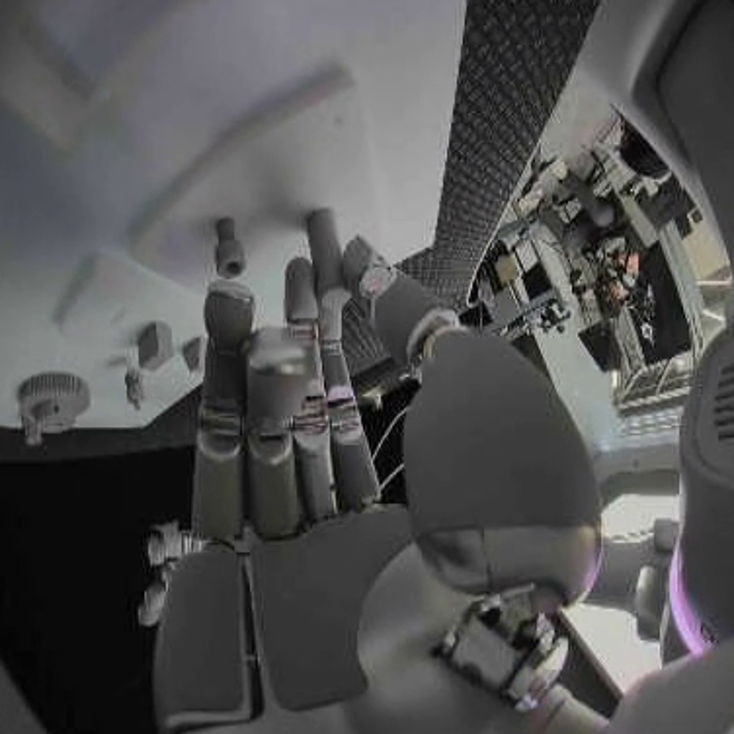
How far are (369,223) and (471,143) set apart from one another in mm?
79

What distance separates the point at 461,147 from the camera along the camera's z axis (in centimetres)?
13.4

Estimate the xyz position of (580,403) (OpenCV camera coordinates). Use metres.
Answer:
(2.853, 0.415, 2.770)

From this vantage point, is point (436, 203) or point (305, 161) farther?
point (436, 203)

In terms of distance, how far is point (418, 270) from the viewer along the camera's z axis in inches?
10.72

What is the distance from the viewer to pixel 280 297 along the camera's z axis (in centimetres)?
18.6

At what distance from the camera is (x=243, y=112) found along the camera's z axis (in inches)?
2.68

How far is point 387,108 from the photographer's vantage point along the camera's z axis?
0.301 ft

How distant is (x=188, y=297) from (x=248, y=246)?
46 millimetres

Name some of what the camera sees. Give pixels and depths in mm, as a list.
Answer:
- square block (155, 344): 123 mm
- short peg (229, 244): 95 mm

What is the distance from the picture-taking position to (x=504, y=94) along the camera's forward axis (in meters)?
0.10

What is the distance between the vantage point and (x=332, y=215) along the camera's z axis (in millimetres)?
125

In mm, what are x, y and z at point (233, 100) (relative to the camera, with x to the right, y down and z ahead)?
(-46, -70, 63)

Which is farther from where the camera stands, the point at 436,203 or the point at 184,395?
the point at 184,395

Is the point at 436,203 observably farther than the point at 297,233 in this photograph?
Yes

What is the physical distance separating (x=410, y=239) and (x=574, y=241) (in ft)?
7.76

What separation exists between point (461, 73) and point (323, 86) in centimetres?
7.0

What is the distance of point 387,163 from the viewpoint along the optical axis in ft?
0.40
